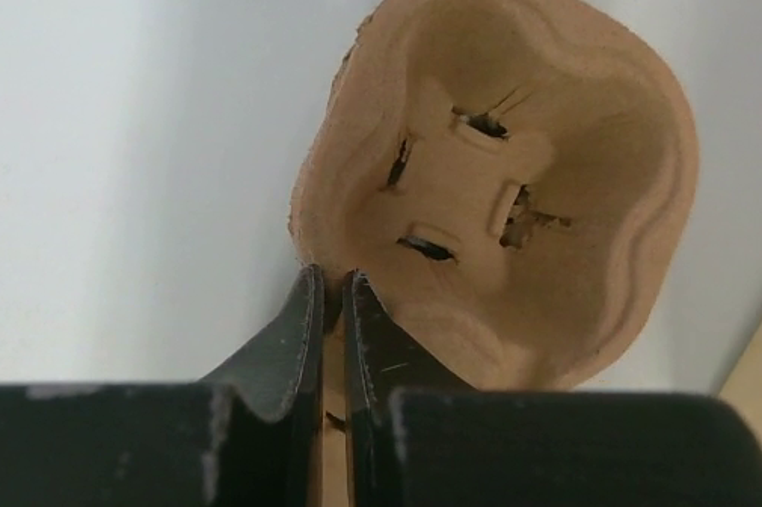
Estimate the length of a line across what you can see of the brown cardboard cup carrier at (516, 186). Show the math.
Real span ≈ 10.4 cm
Endpoints: (331, 97), (669, 260)
Span in the image = √((669 − 331)² + (260 − 97)²) = 375 px
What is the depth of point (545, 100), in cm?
17.4
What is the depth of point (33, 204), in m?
0.22
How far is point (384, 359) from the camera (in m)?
0.09
